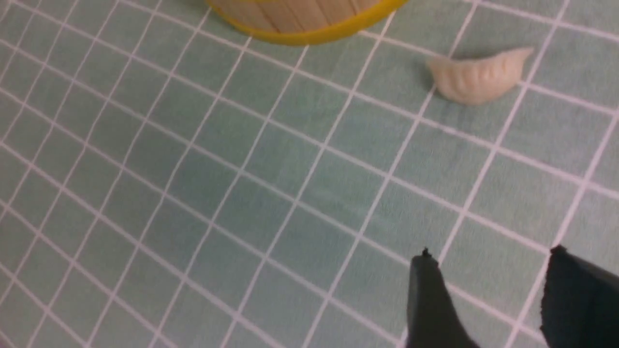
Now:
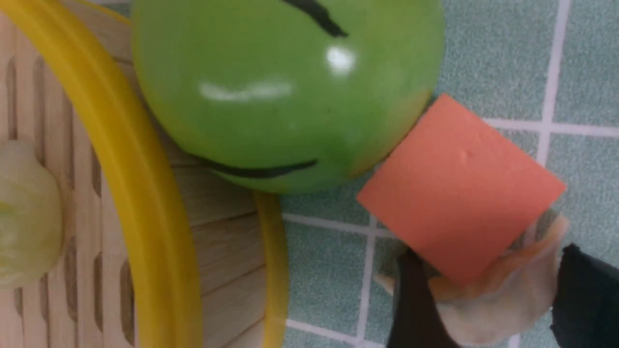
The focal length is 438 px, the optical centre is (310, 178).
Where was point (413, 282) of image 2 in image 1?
on the gripper
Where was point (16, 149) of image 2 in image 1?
out of view
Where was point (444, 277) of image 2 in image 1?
on the gripper
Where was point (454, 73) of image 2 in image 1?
out of view
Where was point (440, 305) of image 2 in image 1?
on the gripper
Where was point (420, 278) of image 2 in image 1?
on the gripper
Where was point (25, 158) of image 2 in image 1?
out of view
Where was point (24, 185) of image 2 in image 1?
out of view
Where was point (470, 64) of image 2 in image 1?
out of view
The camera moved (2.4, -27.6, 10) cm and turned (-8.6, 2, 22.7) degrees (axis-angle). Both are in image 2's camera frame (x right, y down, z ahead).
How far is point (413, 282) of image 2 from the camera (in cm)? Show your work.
Same point in image 1: it moves with the camera, so can't triangulate
Depth ≈ 10.1 cm
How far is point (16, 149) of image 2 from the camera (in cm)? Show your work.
Same point in image 1: out of view, so can't triangulate
Depth ≈ 15.6 cm
